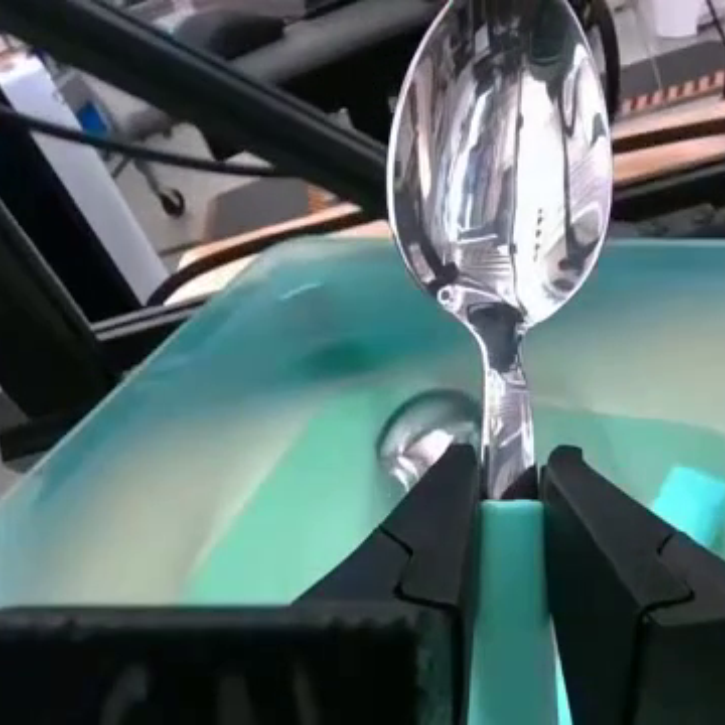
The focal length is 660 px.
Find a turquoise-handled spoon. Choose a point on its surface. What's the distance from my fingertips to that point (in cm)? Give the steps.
Where the fingertips would meet: at (506, 478), depth ≈ 10.9 cm
Turquoise-handled spoon: at (506, 139), depth ≈ 11.1 cm
Forward = object depth − fingertip depth = 11.1 − 10.9 = 0.2 cm
Right of the fingertips ≈ 0.0 cm
Down from the fingertips ≈ -5.7 cm
Straight-line distance = √(forward² + right² + down²) = √(0.2² + 0.0² + (-5.7)²) = 5.7 cm
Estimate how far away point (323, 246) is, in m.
0.255
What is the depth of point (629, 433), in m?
0.226
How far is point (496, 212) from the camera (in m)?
0.110
